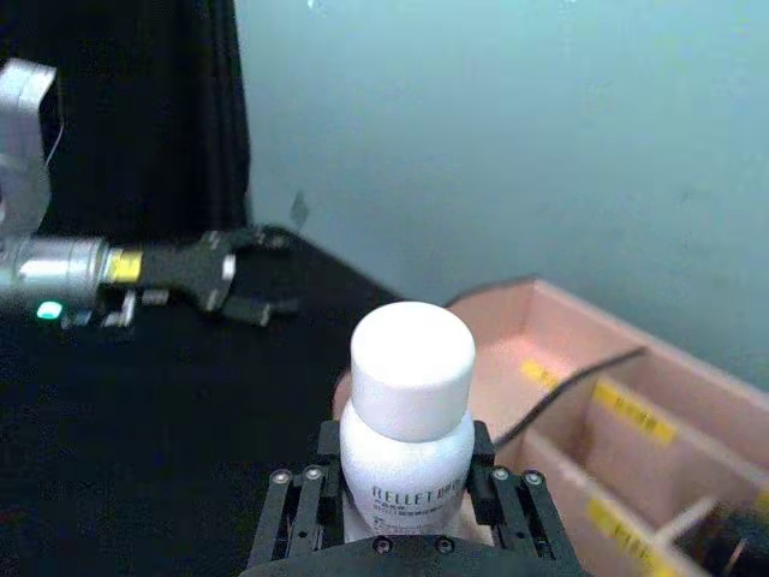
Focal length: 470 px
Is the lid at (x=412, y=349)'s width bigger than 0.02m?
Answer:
Yes.
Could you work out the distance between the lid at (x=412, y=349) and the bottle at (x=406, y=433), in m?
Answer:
Roughly 0.022m in a straight line.
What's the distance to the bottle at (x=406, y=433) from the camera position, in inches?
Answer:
4.8in, roughly.
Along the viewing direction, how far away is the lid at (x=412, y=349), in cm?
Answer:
The depth is 12.0cm.
